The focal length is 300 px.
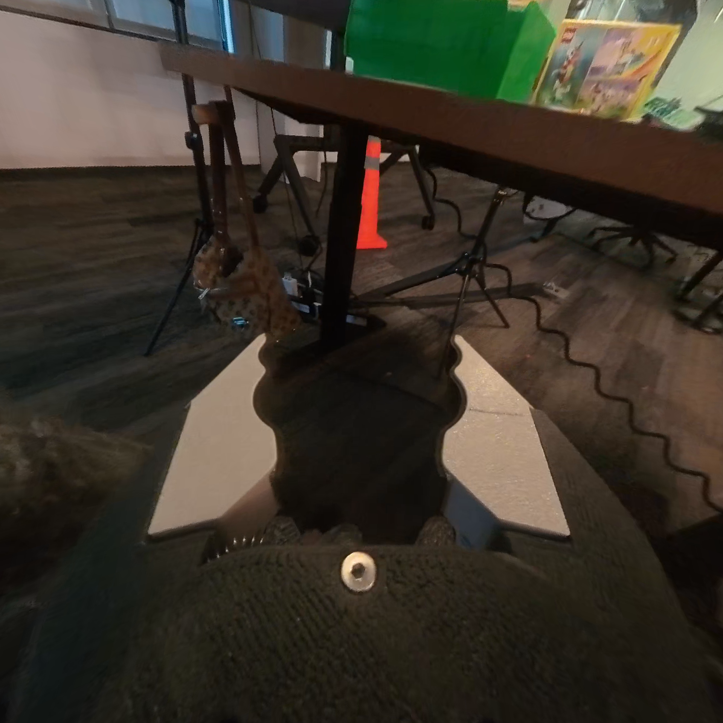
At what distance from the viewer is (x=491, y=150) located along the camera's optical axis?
0.230 m

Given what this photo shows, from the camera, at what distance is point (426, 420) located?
3.158 ft

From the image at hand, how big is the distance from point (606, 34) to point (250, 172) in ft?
9.502

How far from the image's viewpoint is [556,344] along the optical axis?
140.9 cm

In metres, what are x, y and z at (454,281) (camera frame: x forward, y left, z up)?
(1.741, -0.535, 0.459)

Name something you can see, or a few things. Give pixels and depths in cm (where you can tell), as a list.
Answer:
- coiled cable [609,397]
- colourful lego box [602,66]: 57.6 cm

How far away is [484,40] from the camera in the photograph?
16.50 inches

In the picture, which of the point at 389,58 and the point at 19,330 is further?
the point at 19,330

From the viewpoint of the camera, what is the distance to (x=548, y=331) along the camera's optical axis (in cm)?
147.5

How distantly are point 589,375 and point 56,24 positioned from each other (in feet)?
10.745

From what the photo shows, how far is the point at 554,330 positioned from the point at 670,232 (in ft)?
4.245

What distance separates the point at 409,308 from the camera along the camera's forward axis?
4.742 ft

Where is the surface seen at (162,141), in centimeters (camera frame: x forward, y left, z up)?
(225.1, 147.4, 163.1)

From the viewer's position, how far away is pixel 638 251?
107.16 inches

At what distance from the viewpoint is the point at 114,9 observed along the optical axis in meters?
1.815

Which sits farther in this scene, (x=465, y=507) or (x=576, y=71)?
(x=576, y=71)

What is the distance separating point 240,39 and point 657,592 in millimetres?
3421

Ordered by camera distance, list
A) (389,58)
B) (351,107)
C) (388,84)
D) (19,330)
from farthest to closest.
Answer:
(19,330) > (389,58) > (351,107) > (388,84)
